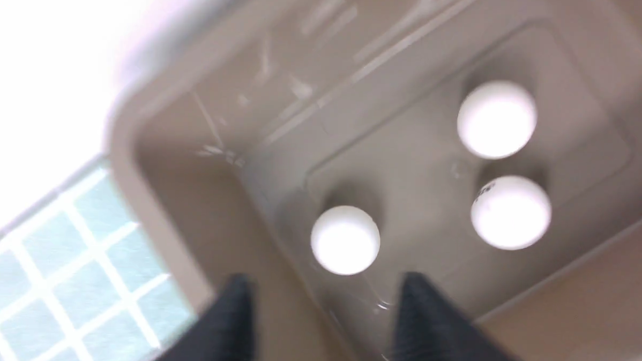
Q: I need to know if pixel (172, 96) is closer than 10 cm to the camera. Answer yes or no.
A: no
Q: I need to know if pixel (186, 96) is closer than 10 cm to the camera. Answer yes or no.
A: no
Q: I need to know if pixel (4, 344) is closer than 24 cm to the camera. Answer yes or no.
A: no
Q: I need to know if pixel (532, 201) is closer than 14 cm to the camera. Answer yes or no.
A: no
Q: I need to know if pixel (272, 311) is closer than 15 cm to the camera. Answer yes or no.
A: no
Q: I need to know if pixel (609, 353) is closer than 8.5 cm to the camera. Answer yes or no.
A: no
